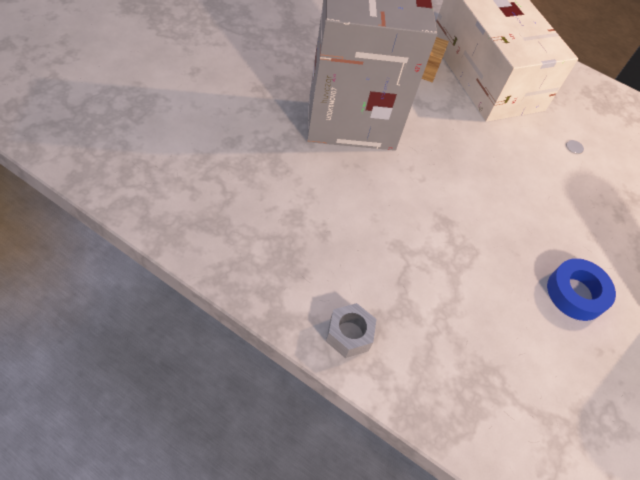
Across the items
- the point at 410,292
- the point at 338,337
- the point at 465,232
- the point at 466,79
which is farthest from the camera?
the point at 466,79

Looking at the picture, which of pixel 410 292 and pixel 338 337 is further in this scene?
pixel 410 292

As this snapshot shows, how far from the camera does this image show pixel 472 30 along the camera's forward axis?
2.119 ft

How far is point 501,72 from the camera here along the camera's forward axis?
24.14 inches

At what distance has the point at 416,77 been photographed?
1.735 feet

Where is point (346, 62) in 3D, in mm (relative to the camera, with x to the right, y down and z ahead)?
(25, -166, 515)

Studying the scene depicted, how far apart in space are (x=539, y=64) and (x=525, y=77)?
1.9cm

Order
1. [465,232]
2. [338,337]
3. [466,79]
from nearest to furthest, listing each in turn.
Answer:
[338,337]
[465,232]
[466,79]

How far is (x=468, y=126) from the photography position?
2.141 feet

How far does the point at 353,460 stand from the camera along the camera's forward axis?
3.729 ft

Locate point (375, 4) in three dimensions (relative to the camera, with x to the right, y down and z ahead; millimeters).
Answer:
(50, -213, 499)

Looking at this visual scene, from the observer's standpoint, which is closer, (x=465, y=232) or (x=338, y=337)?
(x=338, y=337)

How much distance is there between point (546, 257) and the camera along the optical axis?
563 mm

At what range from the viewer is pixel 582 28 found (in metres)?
2.078

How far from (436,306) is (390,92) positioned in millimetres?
214

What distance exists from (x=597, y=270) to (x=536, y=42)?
0.268 m

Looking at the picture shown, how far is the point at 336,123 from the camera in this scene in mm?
582

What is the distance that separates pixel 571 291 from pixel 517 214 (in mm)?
105

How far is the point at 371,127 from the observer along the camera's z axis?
586 millimetres

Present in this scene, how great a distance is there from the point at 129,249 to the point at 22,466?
78.6 cm

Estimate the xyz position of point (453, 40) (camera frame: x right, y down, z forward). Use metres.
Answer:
(0.166, -0.248, 0.686)

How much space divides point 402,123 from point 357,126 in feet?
0.155
